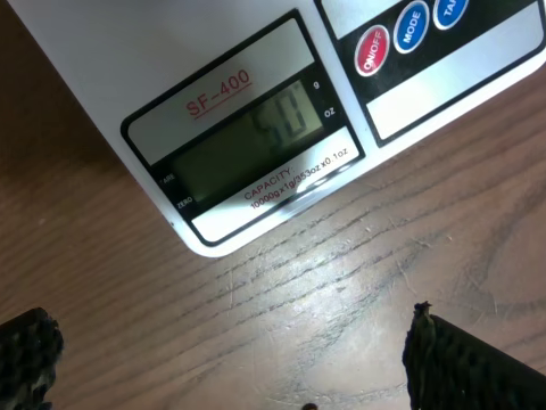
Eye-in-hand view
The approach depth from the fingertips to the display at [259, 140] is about 5.4 cm.
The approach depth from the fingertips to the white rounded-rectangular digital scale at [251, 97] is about 5.5 cm.
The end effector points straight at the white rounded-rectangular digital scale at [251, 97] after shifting 0.6 cm to the right and 5.0 cm up.
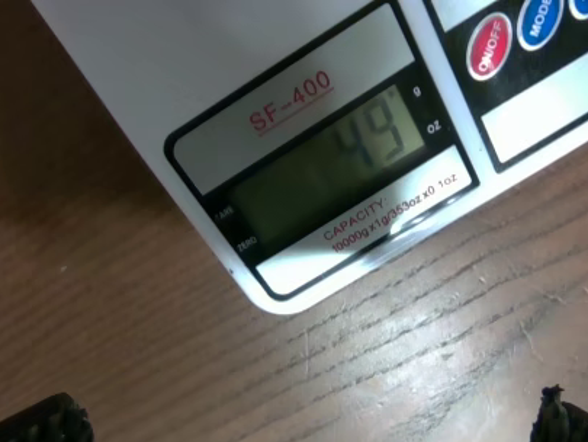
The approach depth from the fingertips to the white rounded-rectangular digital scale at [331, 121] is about 5.5 cm.
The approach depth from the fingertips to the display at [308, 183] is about 5.4 cm.
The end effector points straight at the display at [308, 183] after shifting 0.1 cm to the left and 3.5 cm up.
